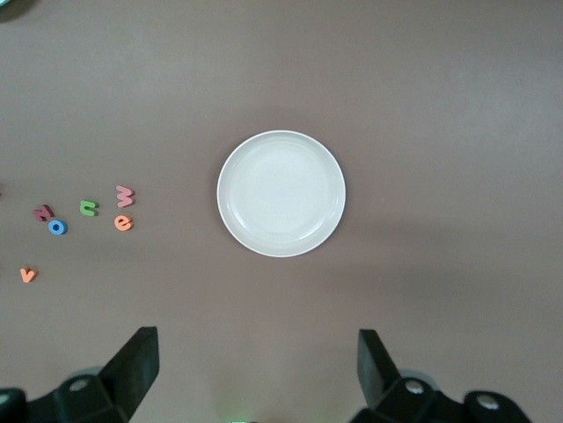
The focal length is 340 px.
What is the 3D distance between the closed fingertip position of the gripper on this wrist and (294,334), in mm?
473

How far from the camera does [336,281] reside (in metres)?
0.584

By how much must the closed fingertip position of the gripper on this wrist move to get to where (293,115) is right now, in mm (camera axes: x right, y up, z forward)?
(26, 210, 358)

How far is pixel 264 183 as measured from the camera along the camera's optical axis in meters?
0.542

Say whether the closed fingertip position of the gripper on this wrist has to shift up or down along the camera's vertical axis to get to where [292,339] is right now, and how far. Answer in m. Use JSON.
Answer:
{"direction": "down", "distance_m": 0.168}

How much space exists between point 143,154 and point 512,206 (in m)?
0.601

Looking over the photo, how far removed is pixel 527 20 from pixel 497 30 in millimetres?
43

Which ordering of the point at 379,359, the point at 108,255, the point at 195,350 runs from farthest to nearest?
the point at 195,350
the point at 108,255
the point at 379,359

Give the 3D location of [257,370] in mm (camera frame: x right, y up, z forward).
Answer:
(-49, -291, 626)

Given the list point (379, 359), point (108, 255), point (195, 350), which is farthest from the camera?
point (195, 350)

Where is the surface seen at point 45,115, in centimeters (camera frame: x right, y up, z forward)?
(-37.1, 15.2, 52.4)

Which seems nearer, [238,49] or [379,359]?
[379,359]

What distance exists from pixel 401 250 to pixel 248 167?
0.947ft

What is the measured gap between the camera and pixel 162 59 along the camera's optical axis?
0.504 meters

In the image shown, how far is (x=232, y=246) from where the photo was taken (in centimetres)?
57.1

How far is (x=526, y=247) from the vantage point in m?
0.567

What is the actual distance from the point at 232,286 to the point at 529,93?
560 millimetres

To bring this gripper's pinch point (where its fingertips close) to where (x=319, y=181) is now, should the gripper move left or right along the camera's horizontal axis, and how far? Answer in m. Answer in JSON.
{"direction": "right", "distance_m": 0.068}

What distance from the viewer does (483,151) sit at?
532 millimetres

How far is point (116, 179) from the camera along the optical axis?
0.547m

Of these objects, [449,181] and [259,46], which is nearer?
[259,46]

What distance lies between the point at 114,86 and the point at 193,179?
0.180 metres

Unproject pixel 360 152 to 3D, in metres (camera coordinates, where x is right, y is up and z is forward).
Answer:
(0.120, 0.095, 0.534)

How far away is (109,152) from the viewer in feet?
1.760

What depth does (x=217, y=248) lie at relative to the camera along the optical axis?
57.3 centimetres

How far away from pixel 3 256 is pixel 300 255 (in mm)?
510

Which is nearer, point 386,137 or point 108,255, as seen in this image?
point 386,137
